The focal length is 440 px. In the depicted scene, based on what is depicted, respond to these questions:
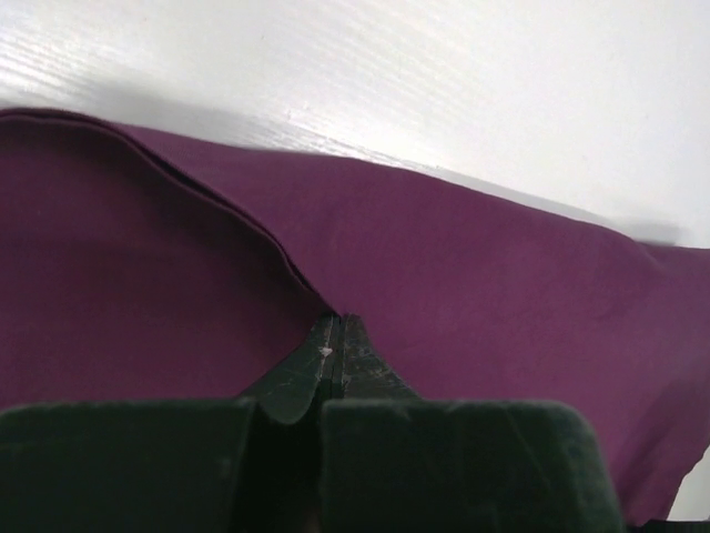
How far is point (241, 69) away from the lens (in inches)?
6.49

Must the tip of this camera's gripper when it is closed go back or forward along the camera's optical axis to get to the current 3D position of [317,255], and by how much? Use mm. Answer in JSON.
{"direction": "forward", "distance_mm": 28}

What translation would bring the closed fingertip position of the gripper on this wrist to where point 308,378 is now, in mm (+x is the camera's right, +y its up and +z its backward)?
(-4, -6, 60)

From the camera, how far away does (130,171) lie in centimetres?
14.5

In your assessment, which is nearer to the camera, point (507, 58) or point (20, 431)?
point (20, 431)

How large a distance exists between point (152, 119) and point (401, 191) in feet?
0.341

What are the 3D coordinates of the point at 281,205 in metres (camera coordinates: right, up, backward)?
(-0.030, 0.026, -0.168)

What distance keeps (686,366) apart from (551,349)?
0.130 meters

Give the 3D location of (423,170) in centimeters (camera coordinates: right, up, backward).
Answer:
(3.3, 5.1, -21.7)

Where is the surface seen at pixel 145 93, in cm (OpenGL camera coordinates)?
(-7.5, 6.3, -15.3)

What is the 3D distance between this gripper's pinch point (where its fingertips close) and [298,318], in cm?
3.6

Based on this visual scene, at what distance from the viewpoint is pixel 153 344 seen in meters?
0.158

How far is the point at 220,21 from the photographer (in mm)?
157

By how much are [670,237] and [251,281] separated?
352 millimetres

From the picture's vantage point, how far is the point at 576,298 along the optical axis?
0.253m

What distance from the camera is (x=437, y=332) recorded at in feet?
0.711

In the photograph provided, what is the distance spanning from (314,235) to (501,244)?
106mm

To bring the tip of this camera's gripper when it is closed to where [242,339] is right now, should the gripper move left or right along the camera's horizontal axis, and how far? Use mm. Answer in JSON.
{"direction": "left", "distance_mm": 40}

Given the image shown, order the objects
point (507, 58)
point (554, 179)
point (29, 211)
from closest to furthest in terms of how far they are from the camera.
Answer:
point (29, 211) < point (507, 58) < point (554, 179)

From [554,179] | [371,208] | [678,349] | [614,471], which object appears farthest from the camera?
[678,349]

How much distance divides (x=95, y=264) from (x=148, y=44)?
7.8 cm

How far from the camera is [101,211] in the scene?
14.5 centimetres

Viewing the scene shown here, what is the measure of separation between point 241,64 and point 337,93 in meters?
0.042

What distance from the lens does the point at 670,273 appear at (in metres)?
0.287

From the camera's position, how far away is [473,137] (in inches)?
8.87

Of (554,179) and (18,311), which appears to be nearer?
(18,311)

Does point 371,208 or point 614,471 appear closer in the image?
point 614,471
